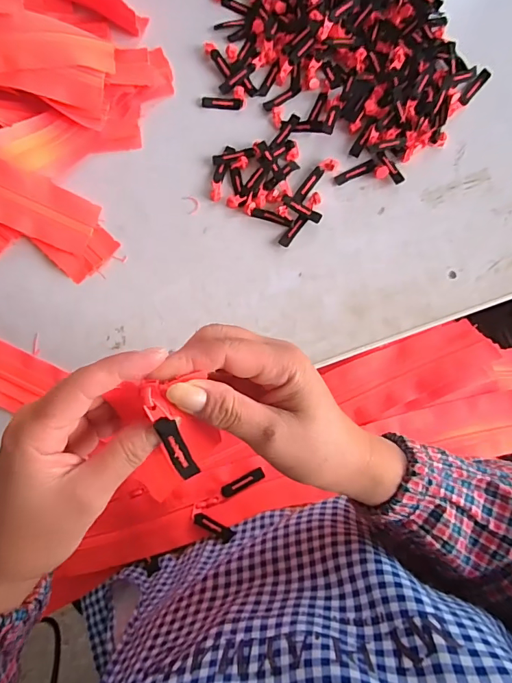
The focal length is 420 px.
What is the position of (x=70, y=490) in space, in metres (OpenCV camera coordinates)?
(-0.093, 0.075, 0.205)

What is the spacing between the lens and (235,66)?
49.1cm

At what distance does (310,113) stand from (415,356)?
29.3 centimetres

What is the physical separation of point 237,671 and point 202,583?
0.086m

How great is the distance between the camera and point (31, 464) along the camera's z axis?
0.653 feet

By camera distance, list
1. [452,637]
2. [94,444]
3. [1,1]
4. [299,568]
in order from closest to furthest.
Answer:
[452,637] → [94,444] → [299,568] → [1,1]

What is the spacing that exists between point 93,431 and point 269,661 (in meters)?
0.160

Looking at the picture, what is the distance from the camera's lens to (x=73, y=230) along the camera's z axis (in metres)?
0.449

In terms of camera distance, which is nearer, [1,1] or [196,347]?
[196,347]

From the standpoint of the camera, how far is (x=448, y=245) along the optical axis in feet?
1.514

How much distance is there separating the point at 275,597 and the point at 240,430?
5.25 inches

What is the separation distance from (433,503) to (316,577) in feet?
0.297

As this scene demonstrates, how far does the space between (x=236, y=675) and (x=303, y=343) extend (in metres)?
0.290

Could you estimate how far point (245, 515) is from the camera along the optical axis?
40.5 cm

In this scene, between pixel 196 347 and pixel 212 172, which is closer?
pixel 196 347

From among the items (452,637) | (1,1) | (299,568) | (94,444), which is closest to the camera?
(452,637)

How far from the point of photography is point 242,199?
1.518 ft

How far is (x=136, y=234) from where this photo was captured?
1.511ft

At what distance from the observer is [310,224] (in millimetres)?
460

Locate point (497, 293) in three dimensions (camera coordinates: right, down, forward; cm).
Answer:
(24.8, -5.0, 45.3)

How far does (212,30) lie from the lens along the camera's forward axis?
19.65 inches

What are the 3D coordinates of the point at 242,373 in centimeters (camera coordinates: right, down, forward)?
(-0.8, 1.7, 22.4)

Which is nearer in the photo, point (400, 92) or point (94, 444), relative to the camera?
point (94, 444)
